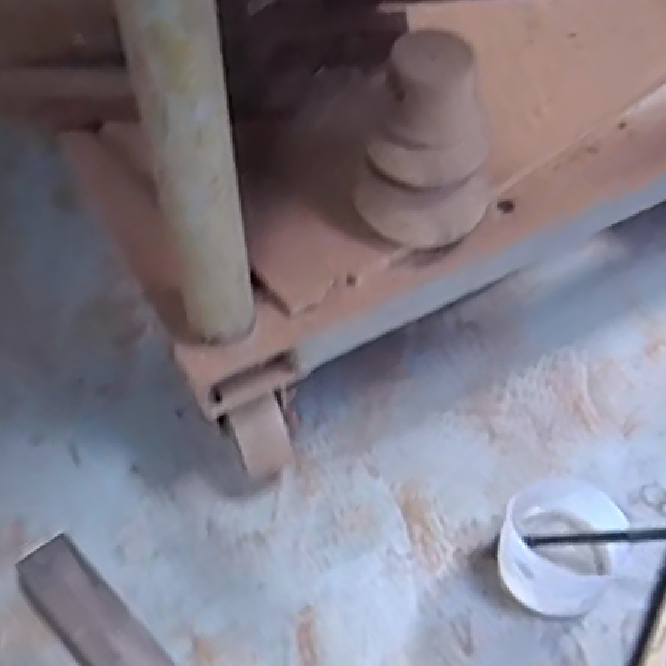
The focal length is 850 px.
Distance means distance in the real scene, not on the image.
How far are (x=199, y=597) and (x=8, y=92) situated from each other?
46.0cm

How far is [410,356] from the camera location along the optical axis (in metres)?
0.86

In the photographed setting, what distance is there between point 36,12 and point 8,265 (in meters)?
0.31

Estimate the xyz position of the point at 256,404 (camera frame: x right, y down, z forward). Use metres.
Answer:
(-0.061, 0.058, 0.694)

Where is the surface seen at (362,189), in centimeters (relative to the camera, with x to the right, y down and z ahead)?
(2.3, -11.0, 64.4)

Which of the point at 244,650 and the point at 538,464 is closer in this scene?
the point at 244,650

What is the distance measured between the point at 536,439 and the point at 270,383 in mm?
288

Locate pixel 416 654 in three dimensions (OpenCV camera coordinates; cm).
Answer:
(6.7, 25.6, 68.4)

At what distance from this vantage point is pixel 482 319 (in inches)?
34.36

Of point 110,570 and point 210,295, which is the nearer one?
point 210,295

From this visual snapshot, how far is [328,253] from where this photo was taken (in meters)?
0.66

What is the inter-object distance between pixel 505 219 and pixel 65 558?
433 mm

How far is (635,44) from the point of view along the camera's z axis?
80.8cm

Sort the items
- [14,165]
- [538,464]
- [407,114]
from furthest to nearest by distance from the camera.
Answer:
1. [14,165]
2. [538,464]
3. [407,114]

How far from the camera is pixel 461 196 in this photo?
62.8cm

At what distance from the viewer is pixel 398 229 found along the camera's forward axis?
24.87 inches

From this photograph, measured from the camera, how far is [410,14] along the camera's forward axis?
2.526 feet

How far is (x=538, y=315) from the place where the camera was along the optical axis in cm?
87.4

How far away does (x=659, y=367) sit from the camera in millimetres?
843

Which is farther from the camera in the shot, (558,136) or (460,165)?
(558,136)

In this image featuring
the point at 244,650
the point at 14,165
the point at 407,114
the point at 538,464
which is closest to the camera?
the point at 407,114

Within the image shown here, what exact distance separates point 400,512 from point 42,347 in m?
0.39

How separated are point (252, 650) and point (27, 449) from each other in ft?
0.92
